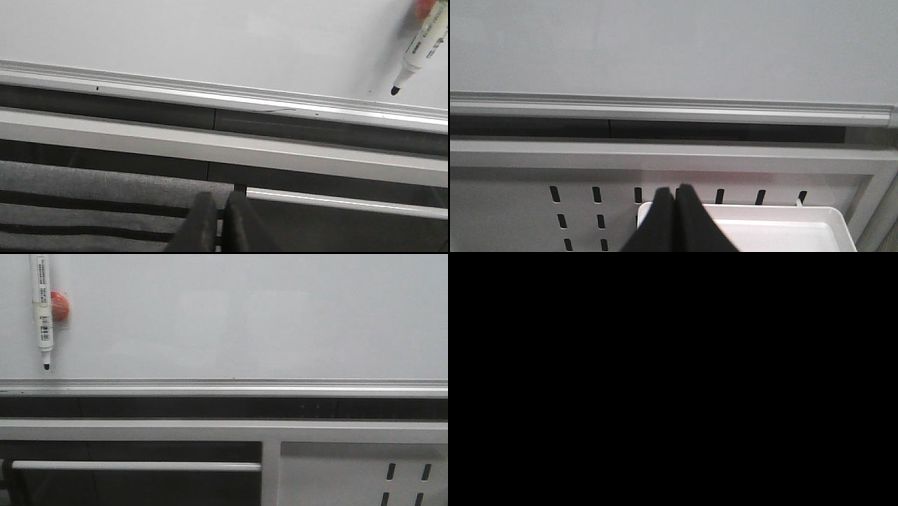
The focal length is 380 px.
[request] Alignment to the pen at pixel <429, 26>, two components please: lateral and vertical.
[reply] Right: 12.7 centimetres, then up: 3.8 centimetres.
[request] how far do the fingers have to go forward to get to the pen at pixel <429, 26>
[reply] Roughly 13.5 centimetres.
